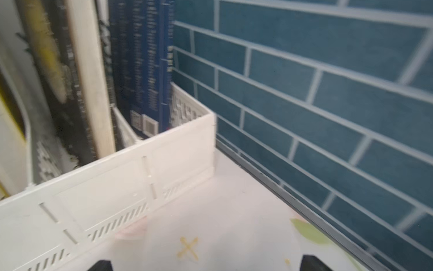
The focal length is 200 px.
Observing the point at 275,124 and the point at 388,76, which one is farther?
the point at 275,124

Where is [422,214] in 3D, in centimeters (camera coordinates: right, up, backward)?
(19.3, -7.0, -19.7)

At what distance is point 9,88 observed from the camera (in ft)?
0.55

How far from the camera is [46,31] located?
183 mm

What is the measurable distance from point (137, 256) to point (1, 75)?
0.648 ft

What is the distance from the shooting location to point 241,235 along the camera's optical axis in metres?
0.21

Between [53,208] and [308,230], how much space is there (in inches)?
9.77

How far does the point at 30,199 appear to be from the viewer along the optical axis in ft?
0.41

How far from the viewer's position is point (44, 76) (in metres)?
0.23

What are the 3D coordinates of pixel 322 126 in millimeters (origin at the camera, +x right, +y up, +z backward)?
(121, 8, -241)

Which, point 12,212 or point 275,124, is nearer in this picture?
point 12,212

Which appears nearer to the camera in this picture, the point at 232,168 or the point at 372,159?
the point at 372,159

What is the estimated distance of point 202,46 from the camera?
13.02 inches

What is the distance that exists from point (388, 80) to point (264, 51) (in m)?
0.13

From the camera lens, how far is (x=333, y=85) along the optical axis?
8.52 inches

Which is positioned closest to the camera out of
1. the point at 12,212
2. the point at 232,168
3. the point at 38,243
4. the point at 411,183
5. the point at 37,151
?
the point at 12,212

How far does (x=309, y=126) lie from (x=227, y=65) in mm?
142

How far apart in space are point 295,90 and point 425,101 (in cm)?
10.7

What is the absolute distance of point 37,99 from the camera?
0.842 feet

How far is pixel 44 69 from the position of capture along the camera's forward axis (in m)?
0.22

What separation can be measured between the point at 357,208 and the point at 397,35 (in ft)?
0.56

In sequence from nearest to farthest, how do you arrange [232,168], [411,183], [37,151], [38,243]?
[38,243] → [37,151] → [411,183] → [232,168]

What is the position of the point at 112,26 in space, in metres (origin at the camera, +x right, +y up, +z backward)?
(-0.150, 0.143, -0.278)
